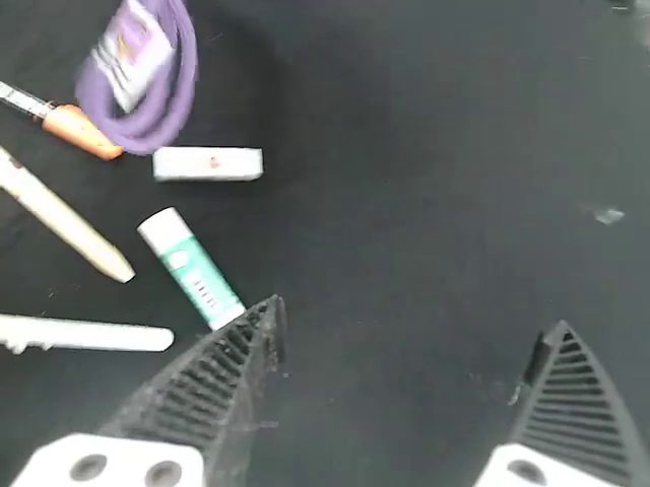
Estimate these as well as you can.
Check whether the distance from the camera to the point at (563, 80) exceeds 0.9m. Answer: no
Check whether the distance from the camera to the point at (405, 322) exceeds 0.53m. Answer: no
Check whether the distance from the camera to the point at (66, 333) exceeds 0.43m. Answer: no
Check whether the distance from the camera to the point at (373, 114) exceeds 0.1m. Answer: yes
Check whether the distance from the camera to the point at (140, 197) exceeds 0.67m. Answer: no
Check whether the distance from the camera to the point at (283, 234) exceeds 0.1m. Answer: yes
